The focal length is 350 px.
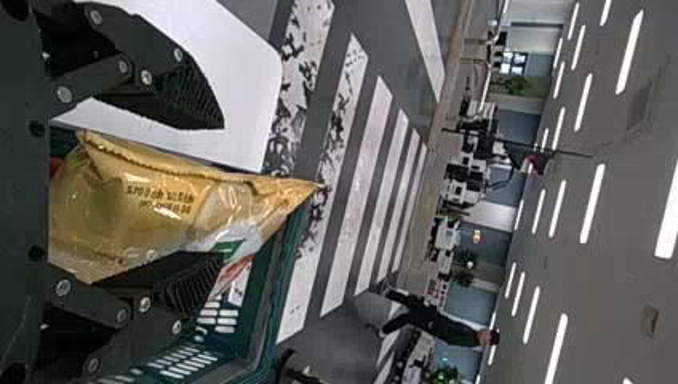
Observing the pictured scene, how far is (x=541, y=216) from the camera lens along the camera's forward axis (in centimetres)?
900.1

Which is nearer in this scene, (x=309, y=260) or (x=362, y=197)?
(x=309, y=260)

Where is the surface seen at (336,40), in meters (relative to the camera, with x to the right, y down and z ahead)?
(-0.017, -0.974, 2.250)

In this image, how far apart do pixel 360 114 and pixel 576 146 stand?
20.647ft

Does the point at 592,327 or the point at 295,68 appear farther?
the point at 592,327

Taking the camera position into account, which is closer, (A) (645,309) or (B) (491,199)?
(A) (645,309)

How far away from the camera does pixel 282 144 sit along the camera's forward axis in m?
1.954

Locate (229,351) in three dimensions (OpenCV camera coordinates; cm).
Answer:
(-11.1, 16.3, 35.0)

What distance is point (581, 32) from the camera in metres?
9.198

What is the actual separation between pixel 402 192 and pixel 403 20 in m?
2.418

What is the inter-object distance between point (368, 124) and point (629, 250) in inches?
128.94

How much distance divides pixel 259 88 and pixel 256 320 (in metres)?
0.323

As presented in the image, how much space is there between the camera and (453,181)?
8.716m

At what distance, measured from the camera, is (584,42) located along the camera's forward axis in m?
8.579

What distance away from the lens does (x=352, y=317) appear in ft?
13.667

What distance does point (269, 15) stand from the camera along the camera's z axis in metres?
1.609

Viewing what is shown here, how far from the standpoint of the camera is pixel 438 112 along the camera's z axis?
20.297 ft

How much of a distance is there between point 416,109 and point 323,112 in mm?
2771

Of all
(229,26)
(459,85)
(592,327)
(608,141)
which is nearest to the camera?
(229,26)

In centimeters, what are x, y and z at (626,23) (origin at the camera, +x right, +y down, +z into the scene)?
(490.4, -286.3, 588.1)

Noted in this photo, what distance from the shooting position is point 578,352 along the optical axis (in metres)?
4.466

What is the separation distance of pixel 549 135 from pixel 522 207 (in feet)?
10.987

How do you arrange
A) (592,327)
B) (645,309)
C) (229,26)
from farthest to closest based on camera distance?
1. (592,327)
2. (645,309)
3. (229,26)
